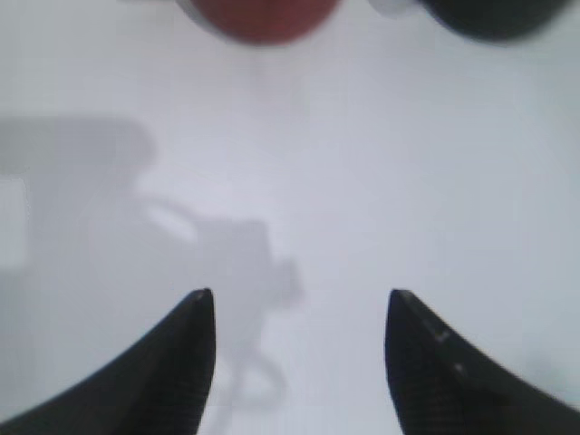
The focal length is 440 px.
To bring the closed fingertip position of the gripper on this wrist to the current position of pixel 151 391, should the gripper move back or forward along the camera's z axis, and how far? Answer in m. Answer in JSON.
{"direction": "back", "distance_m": 0.047}

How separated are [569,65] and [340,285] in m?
0.184

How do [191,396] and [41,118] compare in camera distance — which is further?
[41,118]

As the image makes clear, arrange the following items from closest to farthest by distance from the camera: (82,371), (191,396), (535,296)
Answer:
(191,396) → (82,371) → (535,296)

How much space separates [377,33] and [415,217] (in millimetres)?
103

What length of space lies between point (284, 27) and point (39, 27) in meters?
0.121

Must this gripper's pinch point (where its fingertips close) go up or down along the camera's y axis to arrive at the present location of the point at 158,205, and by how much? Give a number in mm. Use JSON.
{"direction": "up", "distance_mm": 34}

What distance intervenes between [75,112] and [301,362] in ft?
0.508

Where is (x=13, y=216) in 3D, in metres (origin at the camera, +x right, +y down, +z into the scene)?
(-0.120, 0.006, 0.196)

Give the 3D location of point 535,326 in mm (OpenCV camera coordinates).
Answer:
(116, 59, 213)

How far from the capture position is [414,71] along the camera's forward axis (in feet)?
0.788

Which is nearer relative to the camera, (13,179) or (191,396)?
(191,396)

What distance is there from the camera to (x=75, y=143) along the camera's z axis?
0.207m

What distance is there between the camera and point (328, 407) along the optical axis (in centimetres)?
19.4

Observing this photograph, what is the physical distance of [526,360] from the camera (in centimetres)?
20.9

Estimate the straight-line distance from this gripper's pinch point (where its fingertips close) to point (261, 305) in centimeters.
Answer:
8.2

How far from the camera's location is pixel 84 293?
0.630ft

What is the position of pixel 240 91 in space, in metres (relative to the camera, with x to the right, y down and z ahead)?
(-0.025, -0.056, 0.224)

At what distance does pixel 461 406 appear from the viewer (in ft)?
0.233

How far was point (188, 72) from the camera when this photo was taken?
223mm

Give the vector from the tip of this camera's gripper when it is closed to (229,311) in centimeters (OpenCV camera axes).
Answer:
(-2.9, 1.3, 7.8)

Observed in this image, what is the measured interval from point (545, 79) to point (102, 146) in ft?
0.774

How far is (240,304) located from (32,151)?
0.117m

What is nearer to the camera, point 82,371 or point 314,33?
point 82,371

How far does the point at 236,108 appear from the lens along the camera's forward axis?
222 mm

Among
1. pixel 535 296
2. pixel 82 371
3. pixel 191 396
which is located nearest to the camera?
pixel 191 396

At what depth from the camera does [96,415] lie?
6.5 centimetres
